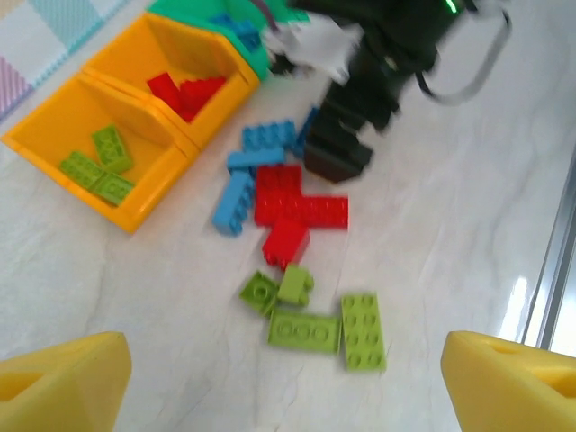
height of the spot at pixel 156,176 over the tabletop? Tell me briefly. It's 41 millimeters up.
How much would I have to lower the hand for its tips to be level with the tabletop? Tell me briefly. The tips are 237 millimeters up.
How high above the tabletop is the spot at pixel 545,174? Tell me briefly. Its height is 0 millimeters.
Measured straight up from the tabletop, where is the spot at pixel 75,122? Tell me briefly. Its height is 42 millimeters.
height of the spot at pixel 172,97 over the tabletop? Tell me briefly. Its height is 28 millimeters.
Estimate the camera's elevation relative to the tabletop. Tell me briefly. It's 335 millimeters up.
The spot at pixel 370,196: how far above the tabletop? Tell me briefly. Its height is 0 millimeters.
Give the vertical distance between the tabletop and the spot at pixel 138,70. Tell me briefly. Its height is 35 millimeters.
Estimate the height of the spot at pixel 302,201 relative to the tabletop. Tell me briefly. It's 20 millimeters up.
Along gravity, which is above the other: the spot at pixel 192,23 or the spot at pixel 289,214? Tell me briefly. The spot at pixel 192,23 is higher.
